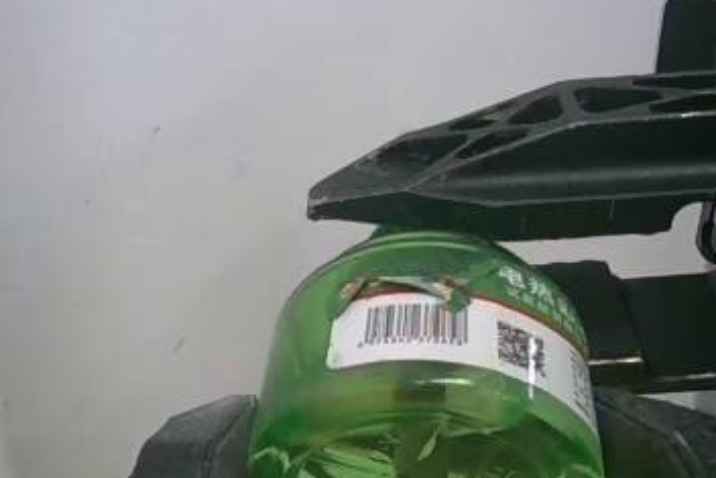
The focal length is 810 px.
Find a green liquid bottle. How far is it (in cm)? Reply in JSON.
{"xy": [426, 444], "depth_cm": 8.6}
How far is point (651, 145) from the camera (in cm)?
10.6
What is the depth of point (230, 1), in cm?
23.7
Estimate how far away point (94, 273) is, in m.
0.210
